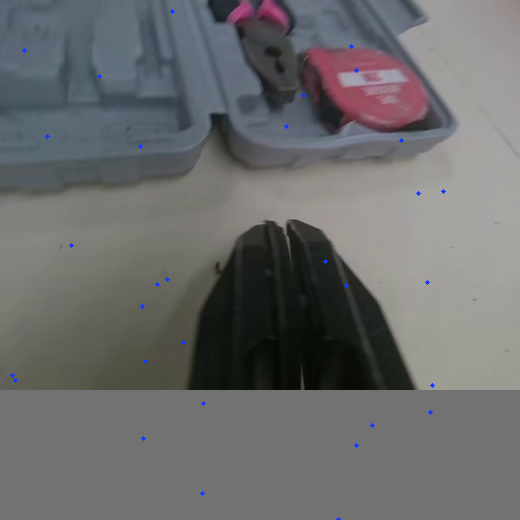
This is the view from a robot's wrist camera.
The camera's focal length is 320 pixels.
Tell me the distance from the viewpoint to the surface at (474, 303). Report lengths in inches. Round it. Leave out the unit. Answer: 5
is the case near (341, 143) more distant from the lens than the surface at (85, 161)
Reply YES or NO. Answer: YES
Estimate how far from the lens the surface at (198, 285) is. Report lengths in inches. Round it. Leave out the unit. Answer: 4
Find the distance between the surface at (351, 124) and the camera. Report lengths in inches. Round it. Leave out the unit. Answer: 6
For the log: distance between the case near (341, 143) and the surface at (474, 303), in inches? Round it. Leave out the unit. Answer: 4
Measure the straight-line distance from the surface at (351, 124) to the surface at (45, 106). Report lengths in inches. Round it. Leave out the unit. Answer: 5
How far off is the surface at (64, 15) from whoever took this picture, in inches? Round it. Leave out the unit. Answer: 6
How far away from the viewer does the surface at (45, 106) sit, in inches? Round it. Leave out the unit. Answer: 5
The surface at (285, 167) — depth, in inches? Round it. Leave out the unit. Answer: 6
